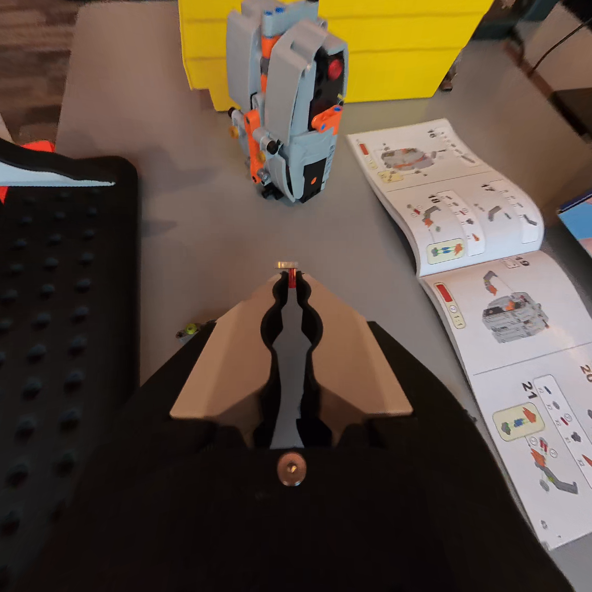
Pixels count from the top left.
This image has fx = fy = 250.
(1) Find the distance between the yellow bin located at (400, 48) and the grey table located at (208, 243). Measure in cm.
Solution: distance from the yellow bin located at (400, 48) to the grey table located at (208, 243) is roughly 27.3 centimeters
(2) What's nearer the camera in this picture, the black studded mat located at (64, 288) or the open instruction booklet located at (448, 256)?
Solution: Looking at the black studded mat located at (64, 288) and the open instruction booklet located at (448, 256), the camera sits closer to the black studded mat.
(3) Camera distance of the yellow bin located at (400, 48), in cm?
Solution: Along the camera's viewing axis, the yellow bin located at (400, 48) is 24.9 centimeters out.
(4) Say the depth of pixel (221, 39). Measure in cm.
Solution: Along the camera's viewing axis, pixel (221, 39) is 21.7 centimeters out.
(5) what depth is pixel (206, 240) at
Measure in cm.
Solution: The camera sees pixel (206, 240) at a depth of 21.7 centimeters.
